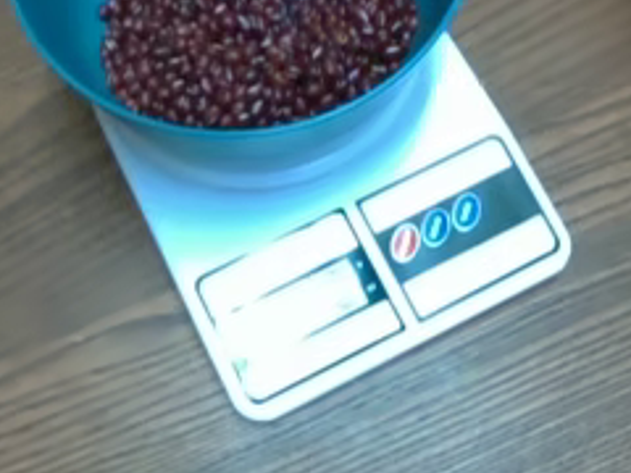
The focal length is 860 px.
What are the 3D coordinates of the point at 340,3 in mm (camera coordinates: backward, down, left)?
(-350, -96, -10)

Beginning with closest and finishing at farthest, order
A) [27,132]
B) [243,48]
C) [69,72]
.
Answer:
1. [69,72]
2. [243,48]
3. [27,132]

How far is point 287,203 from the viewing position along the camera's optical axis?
35.1 cm

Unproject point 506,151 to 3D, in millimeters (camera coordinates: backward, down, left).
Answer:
(-359, -36, -80)

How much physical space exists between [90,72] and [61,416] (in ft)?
0.458

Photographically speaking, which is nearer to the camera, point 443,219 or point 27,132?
point 443,219

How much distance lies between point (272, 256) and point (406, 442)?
0.092 m

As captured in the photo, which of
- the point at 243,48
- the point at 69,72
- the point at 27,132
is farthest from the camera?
the point at 27,132

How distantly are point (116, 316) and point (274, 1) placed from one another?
0.148 m

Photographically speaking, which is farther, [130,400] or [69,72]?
[130,400]

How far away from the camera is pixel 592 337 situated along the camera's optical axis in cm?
35.5

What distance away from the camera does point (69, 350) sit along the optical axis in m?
0.358

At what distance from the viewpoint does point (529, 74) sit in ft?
1.288

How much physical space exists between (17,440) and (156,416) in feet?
0.187

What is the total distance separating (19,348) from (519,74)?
0.252 m

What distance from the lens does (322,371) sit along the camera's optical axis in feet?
1.109

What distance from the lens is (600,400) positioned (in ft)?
1.138

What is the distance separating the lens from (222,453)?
0.344 meters

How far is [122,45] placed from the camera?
347mm

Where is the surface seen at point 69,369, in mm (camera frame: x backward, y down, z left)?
(-355, 55, 102)

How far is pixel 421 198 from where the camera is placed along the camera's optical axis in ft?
1.159

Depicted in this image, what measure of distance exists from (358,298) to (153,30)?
137mm
